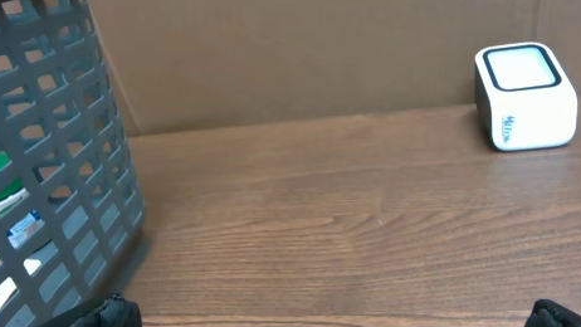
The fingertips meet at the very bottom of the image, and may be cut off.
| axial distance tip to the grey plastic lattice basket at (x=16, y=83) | 17.2 cm |
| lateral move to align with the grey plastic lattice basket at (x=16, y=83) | 18.7 cm to the left |
